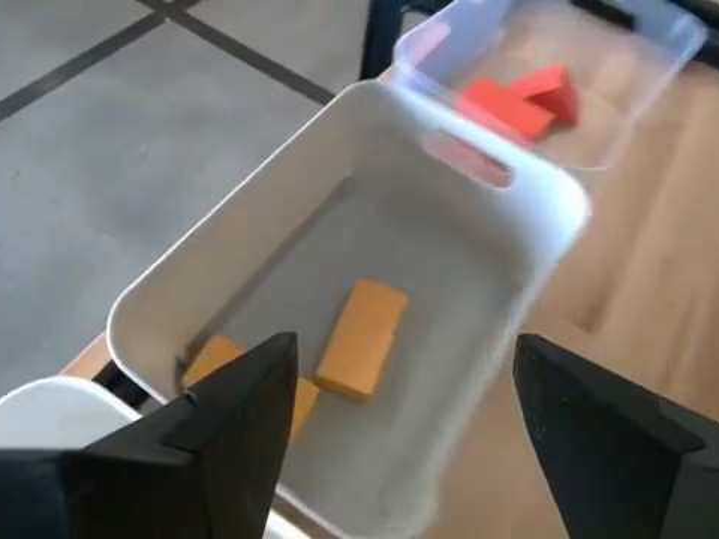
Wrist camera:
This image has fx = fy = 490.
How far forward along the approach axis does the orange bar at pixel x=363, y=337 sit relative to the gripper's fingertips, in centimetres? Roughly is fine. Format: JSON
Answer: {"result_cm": 13}
